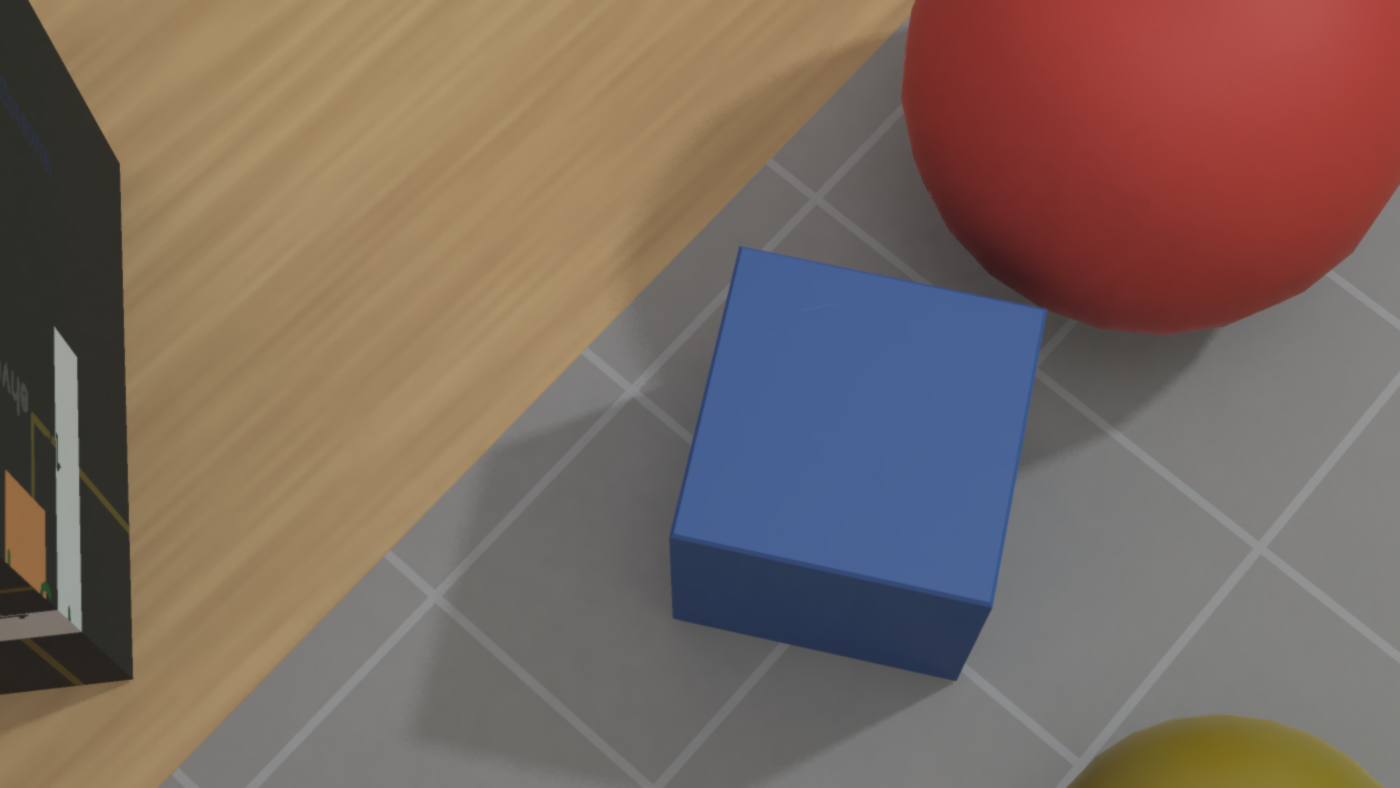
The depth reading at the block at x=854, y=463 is three hundred seven millimetres.
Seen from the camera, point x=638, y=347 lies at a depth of three hundred sixty-three millimetres.
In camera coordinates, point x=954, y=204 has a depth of three hundred thirty millimetres.
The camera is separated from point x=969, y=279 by three hundred sixty-seven millimetres.
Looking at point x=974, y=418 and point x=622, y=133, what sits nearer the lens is point x=974, y=418.
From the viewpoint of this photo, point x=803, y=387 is three hundred eleven millimetres away.
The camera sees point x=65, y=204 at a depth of three hundred thirty-three millimetres.
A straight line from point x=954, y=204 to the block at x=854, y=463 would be forty-nine millimetres long.
